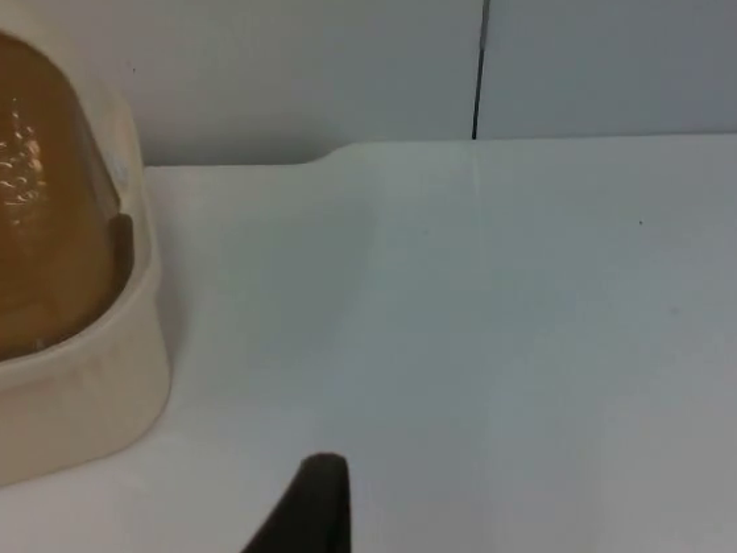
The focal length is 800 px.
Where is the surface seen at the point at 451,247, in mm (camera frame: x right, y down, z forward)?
(69, -24, 667)

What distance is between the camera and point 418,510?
500mm

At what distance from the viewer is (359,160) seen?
0.755 meters

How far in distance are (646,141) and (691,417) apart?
0.315 m

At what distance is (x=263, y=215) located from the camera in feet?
2.311

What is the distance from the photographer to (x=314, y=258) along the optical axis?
66.3cm

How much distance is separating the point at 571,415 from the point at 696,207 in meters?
0.256

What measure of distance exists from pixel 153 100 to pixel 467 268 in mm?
323

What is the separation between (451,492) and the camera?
50.7 cm

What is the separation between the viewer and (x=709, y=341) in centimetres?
58.7

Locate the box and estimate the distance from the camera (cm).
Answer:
[58,401], 46.1 cm

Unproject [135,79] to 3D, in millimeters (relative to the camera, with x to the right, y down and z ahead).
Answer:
(-203, -171, 714)

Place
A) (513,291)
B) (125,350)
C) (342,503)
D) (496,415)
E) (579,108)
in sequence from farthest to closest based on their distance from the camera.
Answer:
(579,108), (513,291), (496,415), (125,350), (342,503)

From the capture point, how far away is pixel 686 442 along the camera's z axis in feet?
1.728

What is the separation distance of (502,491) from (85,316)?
0.273 m

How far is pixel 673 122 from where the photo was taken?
0.753 meters

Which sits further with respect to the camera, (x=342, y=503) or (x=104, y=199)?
(x=104, y=199)

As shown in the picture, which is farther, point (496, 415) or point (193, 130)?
point (193, 130)
